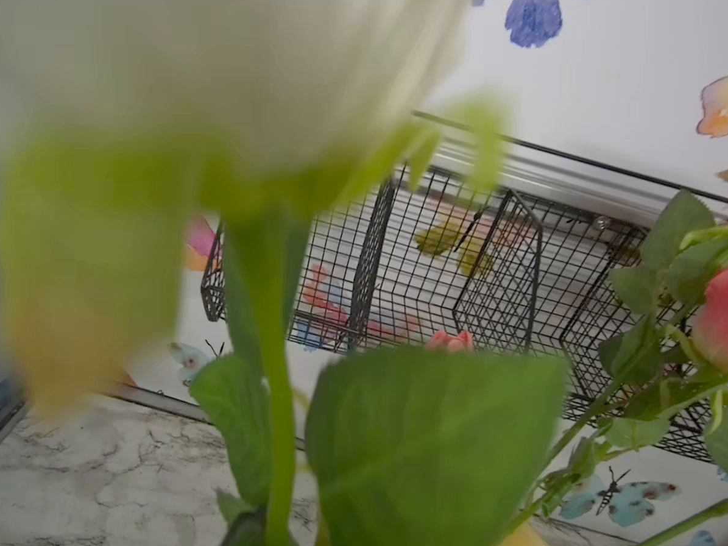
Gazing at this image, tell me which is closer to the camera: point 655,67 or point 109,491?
point 655,67

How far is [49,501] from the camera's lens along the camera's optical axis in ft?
1.268

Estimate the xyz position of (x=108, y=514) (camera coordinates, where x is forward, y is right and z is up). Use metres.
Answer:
(0.399, -0.277, -0.245)

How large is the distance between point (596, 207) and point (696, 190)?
97 millimetres

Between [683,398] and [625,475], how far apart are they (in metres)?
0.402

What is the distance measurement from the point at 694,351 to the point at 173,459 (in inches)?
19.84

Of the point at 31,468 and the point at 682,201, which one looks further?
the point at 31,468

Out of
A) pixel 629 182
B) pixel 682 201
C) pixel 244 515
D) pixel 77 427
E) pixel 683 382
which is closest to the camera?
pixel 244 515

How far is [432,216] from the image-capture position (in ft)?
1.376

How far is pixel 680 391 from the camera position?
9.70 inches

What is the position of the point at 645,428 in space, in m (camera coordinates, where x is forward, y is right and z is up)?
(0.247, 0.155, -0.082)

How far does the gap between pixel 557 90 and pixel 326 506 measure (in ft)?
1.282

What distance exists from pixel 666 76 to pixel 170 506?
1.991 ft

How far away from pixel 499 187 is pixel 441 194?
5.0cm

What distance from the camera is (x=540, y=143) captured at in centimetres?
39.4

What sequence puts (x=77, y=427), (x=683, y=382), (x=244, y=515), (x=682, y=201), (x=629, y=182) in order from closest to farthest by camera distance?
(x=244, y=515) < (x=683, y=382) < (x=682, y=201) < (x=629, y=182) < (x=77, y=427)

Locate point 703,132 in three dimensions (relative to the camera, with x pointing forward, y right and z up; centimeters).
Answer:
(39.0, 28.0, 10.8)

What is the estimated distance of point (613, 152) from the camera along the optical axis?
0.398 m

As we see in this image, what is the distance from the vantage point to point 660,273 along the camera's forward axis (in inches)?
11.51

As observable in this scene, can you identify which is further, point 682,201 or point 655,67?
point 655,67

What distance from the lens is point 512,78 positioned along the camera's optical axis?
1.216 feet

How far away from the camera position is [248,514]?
0.085 metres

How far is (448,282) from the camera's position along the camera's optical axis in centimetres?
45.6
